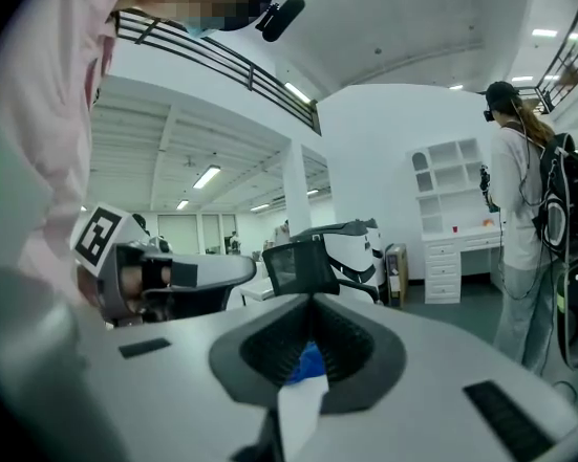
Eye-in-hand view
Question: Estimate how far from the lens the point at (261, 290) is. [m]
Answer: 1.56 metres.

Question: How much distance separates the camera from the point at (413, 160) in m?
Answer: 1.50 metres.

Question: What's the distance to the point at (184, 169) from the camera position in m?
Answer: 2.74 metres.

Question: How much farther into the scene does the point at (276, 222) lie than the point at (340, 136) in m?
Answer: 3.43 metres.

